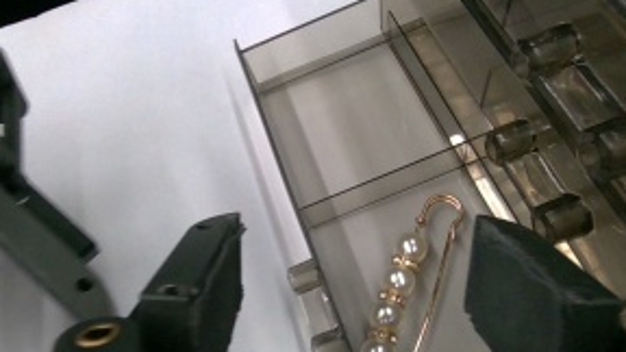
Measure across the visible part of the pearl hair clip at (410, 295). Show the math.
Physical size ≈ 1.8 cm
Opposite edges: (386, 287), (435, 305)
Size in the image = √((435 - 386)² + (305 - 287)²) = 52 px
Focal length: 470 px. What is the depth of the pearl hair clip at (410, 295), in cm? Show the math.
Depth = focal length · physical size / size in the image = 470 · 1.8 / 52 = 16.3 cm
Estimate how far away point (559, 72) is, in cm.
10.1
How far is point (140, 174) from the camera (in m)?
0.214
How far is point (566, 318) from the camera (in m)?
0.065
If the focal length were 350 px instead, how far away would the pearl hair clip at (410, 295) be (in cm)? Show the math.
Depth = focal length · physical size / size in the image = 350 · 1.8 / 52 = 12.1 cm
